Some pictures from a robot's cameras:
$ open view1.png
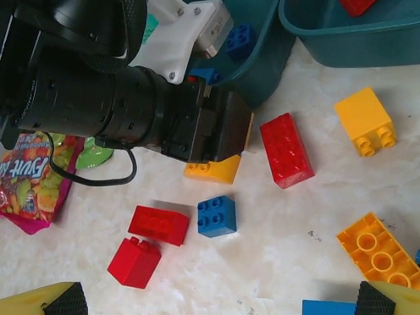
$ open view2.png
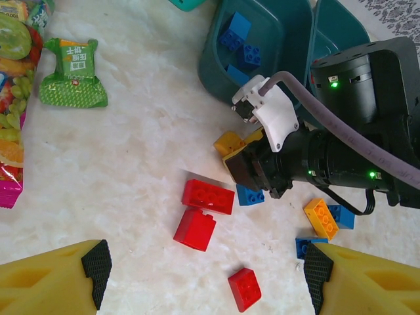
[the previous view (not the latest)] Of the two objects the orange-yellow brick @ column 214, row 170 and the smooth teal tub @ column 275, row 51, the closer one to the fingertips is the orange-yellow brick.
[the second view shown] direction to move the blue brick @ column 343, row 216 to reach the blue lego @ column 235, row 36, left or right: left
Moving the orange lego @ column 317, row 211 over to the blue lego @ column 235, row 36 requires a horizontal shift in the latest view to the left.
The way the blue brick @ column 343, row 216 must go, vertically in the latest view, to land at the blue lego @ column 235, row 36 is up.
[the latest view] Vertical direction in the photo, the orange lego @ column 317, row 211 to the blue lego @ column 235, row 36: up.
